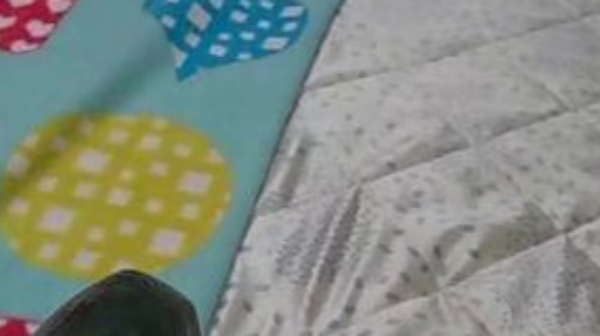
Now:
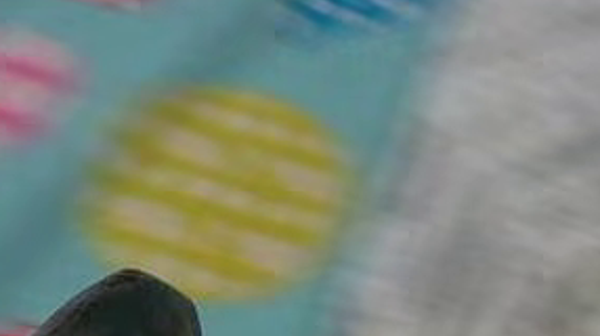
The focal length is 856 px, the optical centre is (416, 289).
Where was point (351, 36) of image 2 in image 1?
[233, 69]
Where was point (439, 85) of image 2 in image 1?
[315, 102]
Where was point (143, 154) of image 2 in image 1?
[46, 168]
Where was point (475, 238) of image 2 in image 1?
[354, 222]
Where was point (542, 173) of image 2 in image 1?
[411, 168]
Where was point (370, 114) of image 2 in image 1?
[253, 128]
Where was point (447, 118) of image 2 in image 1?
[324, 128]
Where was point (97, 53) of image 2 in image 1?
out of view
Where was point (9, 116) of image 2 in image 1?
out of view
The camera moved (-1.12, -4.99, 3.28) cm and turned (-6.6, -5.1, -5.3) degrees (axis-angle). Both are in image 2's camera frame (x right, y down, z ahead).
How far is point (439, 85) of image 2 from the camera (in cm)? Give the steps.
Match in image 1: (315, 102)
Lens distortion: small
Without the rotation = (315, 102) rotated by (6.6, 5.1, 5.3) degrees = (412, -8)
Parallax in y = -8 - 85 = -93 px
Pixels from centre = -8 - 289 = -297 px
Depth = (focal length · move down - pixels from centre · move ahead) / parallax = (856 · (-4.99) - (-297) · 3.28) / (-93) = (-4271.44 - (-974.16)) / (-93) = -3297.28 / (-93) = 35.5 cm
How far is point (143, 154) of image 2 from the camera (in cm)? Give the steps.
Match in image 1: (46, 168)
Lens distortion: small
Without the rotation = (46, 168) rotated by (6.6, 5.1, 5.3) degrees = (142, 41)
Parallax in y = 41 - 154 = -113 px
Pixels from centre = 41 - 289 = -248 px
Depth = (focal length · move down - pixels from centre · move ahead) / parallax = (856 · (-4.99) - (-248) · 3.28) / (-113) = (-4271.44 - (-813.44)) / (-113) = -3458 / (-113) = 30.6 cm
